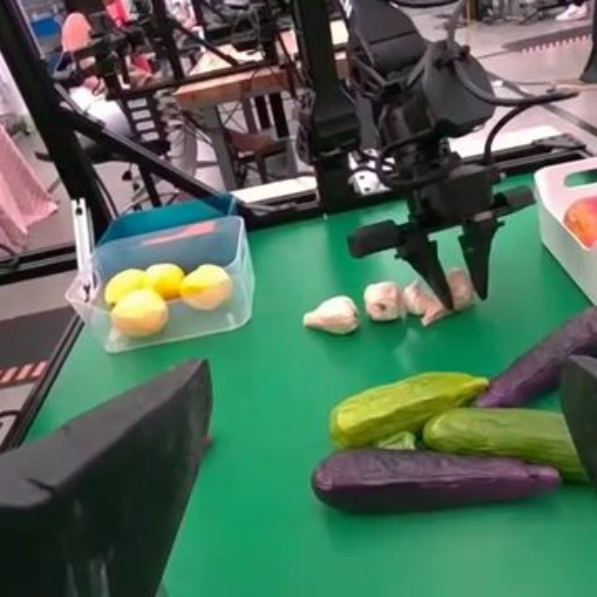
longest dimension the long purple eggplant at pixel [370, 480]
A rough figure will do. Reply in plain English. About 6 inches.
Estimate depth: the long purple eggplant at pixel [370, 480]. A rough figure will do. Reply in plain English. The camera is 15 inches from the long purple eggplant at pixel [370, 480].
